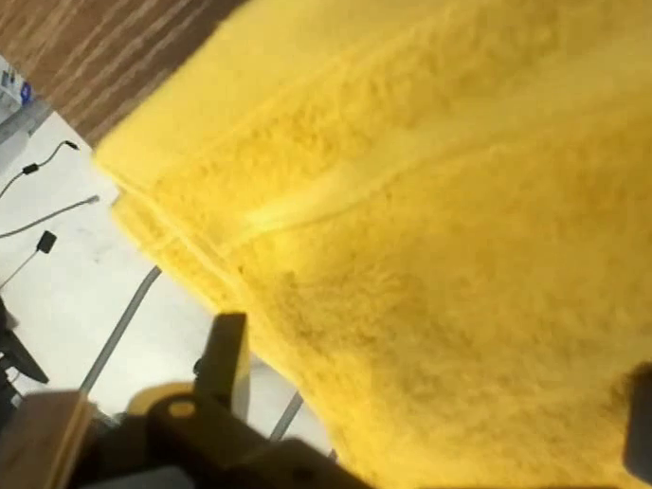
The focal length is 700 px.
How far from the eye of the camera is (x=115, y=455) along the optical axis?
0.106 m

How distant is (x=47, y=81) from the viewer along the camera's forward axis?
194mm

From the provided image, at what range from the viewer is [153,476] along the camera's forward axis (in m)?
0.100

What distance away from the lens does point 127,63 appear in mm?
172

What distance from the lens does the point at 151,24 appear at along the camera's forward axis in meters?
0.160

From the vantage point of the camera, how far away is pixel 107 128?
0.640ft

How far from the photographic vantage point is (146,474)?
0.100m
